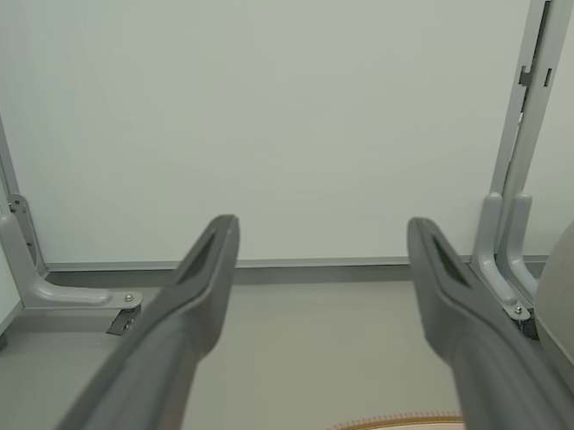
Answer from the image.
Query: Am I right that the spot at (564, 257) is closer to the camera than the spot at (358, 357), or not?
Result: Yes
Query: Say the depth of the spot at (94, 105).
Result: Approximately 31.7 inches
Query: How big is the depth gap between the spot at (331, 237) and the spot at (430, 407)?
Result: Approximately 9.8 inches
Query: Tell me how far into the scene the spot at (438, 184) sits, measured from the camera.
Result: Approximately 35.3 inches
Query: I want to know how far the spot at (94, 105) is from the spot at (331, 237).
Result: Approximately 21.2 inches
Query: How much distance separates the camera from the spot at (418, 112)?
Result: Approximately 32.7 inches
